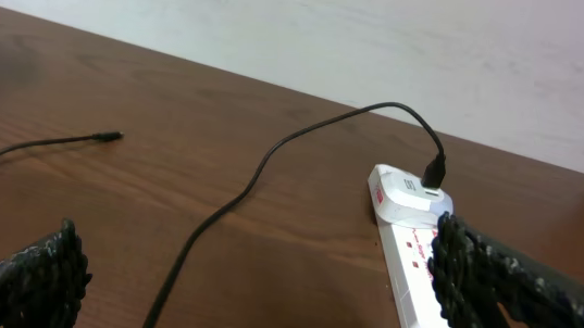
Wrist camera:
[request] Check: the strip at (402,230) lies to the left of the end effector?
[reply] no
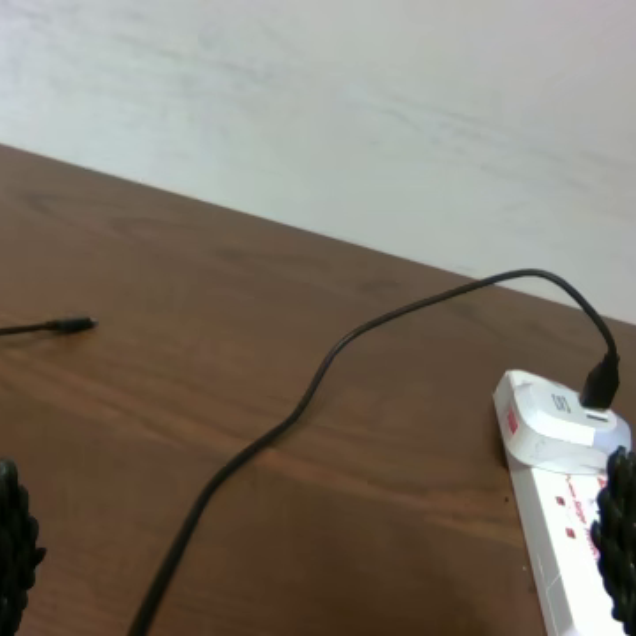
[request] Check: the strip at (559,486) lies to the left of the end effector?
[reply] no
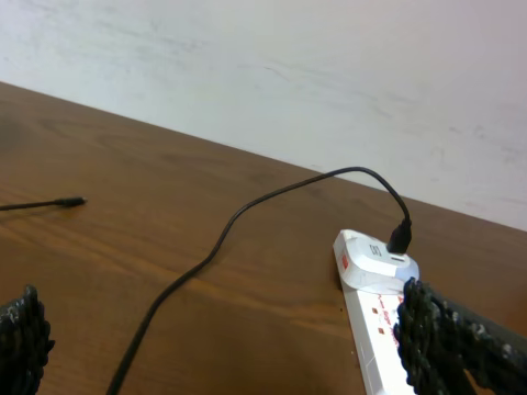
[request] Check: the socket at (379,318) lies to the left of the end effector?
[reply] no
